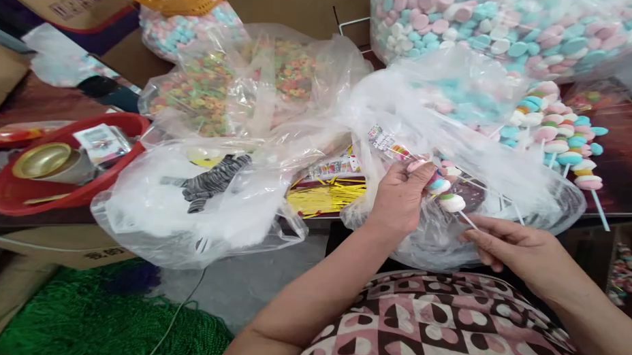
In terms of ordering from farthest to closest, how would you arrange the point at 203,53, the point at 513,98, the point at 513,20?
the point at 203,53 → the point at 513,20 → the point at 513,98

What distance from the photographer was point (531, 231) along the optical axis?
0.607ft

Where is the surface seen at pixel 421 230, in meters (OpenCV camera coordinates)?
(0.151, 0.100, 0.285)

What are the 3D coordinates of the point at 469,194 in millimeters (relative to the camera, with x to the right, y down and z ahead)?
(240, 36, 297)

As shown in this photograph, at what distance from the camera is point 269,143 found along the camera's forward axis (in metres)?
0.369

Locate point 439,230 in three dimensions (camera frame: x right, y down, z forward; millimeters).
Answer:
(174, 101, 278)

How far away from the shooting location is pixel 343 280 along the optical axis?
0.808ft

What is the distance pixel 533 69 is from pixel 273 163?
48.7 cm

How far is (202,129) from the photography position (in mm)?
551

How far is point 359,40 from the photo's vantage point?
553 millimetres

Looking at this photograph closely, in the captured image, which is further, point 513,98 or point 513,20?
point 513,20

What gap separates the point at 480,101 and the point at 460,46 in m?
0.135

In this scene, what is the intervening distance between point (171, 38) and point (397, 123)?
25.75 inches

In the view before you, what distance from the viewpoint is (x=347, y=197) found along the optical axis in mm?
367

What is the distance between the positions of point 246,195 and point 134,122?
0.347 metres

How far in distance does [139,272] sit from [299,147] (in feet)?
4.374

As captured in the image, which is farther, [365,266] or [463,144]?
[463,144]

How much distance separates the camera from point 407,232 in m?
0.235

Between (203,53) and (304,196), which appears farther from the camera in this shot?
(203,53)

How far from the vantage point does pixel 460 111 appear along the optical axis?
298 millimetres

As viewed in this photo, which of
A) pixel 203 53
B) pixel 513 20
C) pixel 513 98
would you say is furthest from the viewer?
pixel 203 53

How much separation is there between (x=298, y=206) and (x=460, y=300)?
0.275 metres

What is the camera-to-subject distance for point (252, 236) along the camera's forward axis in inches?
13.99
